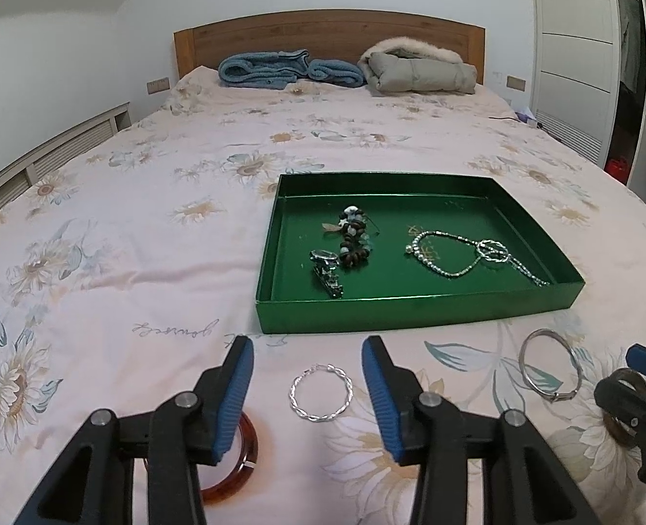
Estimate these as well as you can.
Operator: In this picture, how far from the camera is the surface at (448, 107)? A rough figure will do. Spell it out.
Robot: Forty-one inches
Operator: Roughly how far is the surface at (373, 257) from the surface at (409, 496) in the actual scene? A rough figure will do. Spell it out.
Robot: Eight inches
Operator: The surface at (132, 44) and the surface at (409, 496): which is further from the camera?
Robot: The surface at (132, 44)
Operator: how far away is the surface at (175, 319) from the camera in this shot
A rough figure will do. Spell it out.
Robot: Nine inches
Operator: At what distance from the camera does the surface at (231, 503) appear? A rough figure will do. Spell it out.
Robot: Five inches
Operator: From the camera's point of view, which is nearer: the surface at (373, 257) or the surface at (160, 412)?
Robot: The surface at (160, 412)
